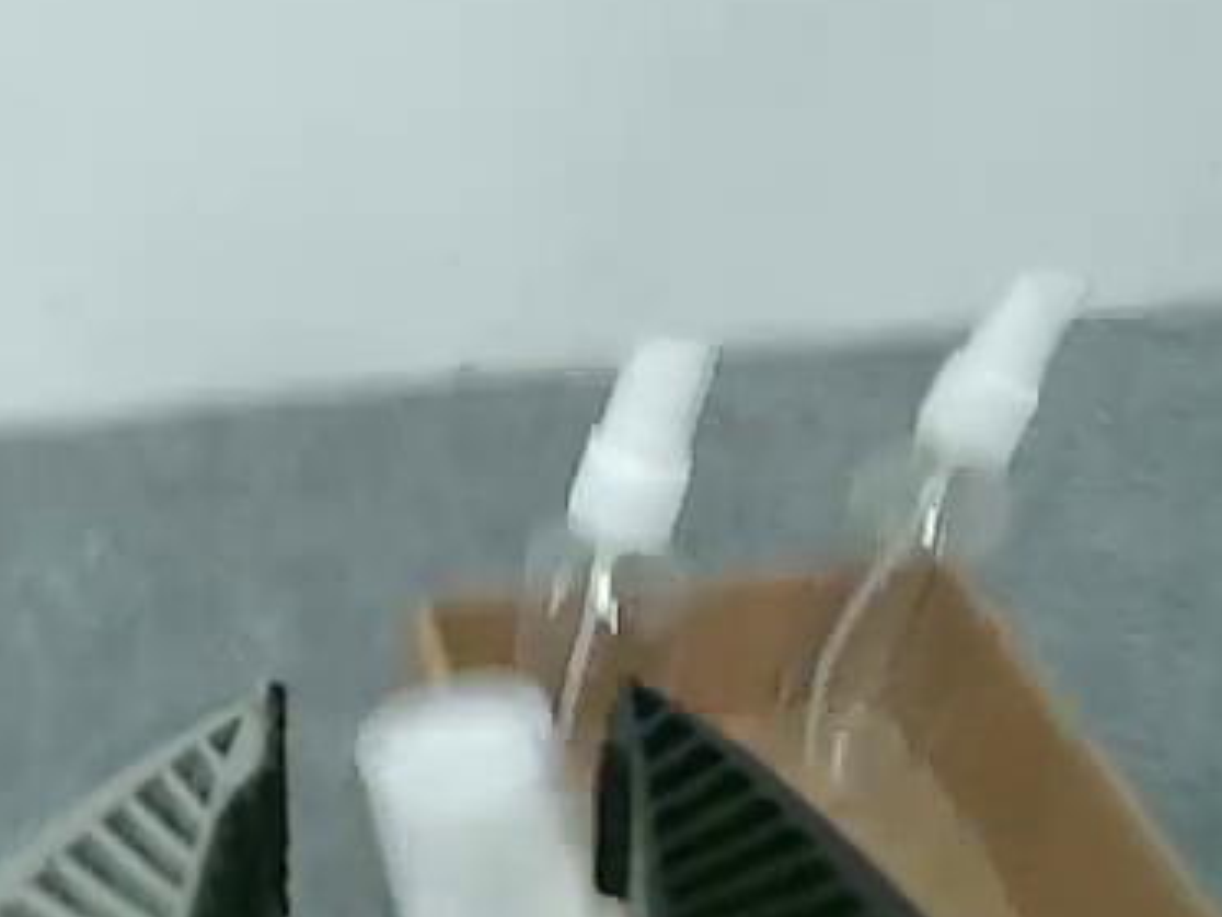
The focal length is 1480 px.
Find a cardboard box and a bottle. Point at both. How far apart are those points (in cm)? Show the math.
Cardboard box: pixel (1010, 836), depth ≈ 37.1 cm
Bottle: pixel (931, 494), depth ≈ 36.9 cm
Gap across the image ≈ 8.7 cm
Depth gap = 37.1 − 36.9 = 0.2 cm
Straight-line distance = √(gap across the image² + depth gap²) = √(8.7² + 0.2²) = 8.7 cm
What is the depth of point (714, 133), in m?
0.518
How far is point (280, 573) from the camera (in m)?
0.446
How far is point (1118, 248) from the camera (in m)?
0.601
